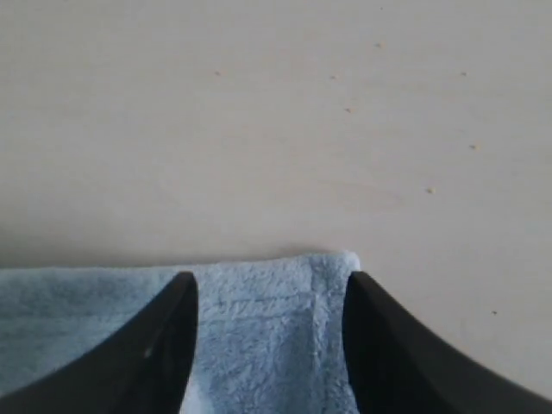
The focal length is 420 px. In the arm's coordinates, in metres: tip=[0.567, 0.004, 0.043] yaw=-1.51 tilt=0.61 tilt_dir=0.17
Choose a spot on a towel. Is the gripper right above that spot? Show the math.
Towel: pixel (269, 351)
Going straight down, the gripper lands at: (277, 300)
Offset right in the image ~ -0.003 m
Offset up in the image ~ -0.017 m
Image right, in the arm's axes = (cos(yaw), sin(yaw)) = (cos(-1.51), sin(-1.51)) = (0.061, -0.998)
Image up, in the arm's axes = (-sin(yaw), cos(yaw)) = (0.998, 0.061)
Move = offset right * image right + offset up * image up = -0.003 * (0.061, -0.998) + (-0.017) * (0.998, 0.061) = (-0.017, 0.002) m
Target = tip + move = (0.567, 0.004) + (-0.017, 0.002) = (0.550, 0.006) m
Length of the move = sqrt((-0.017)**2 + 0.002**2) = 0.017 m
Lined up (within 0.02 m)? 0.017 < 0.02, so yes
